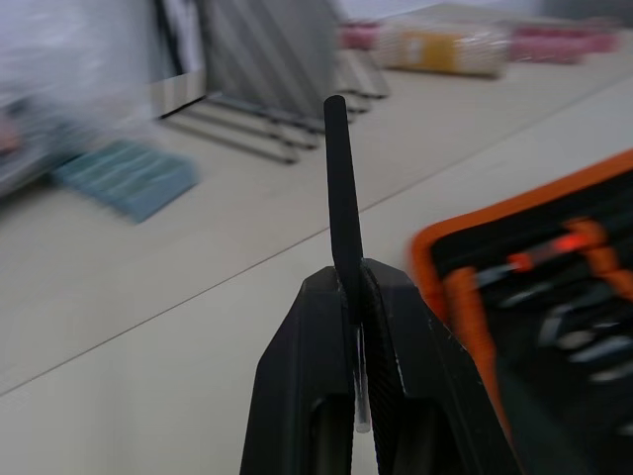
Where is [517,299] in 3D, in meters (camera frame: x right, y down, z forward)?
(0.097, 0.031, 0.185)

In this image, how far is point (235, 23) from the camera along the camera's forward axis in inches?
12.20

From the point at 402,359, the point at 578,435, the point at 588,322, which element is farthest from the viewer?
the point at 588,322

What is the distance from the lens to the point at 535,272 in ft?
0.631

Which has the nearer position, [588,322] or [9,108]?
[588,322]

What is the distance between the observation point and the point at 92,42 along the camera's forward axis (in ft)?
1.003

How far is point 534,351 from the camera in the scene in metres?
0.167

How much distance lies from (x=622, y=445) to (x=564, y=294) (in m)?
0.069

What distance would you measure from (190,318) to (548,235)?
19.4 centimetres

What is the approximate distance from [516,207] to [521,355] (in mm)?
81

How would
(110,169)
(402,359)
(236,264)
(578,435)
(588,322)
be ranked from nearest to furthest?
(402,359)
(578,435)
(588,322)
(236,264)
(110,169)

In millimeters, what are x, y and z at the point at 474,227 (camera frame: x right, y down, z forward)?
(83, -4, 204)

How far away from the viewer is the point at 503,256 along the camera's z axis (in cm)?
19.7

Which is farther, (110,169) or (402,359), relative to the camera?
(110,169)

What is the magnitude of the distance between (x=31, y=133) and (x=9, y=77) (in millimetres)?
39

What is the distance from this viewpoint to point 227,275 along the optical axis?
22.8 centimetres

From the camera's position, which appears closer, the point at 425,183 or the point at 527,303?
the point at 527,303

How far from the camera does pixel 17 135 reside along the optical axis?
272 millimetres

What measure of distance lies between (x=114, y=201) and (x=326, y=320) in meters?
0.266

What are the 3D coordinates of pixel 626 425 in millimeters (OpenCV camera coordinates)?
(115, 70, 141)

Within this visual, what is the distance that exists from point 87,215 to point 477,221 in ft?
0.915

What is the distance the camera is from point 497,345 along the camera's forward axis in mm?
169

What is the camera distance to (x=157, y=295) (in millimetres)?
221
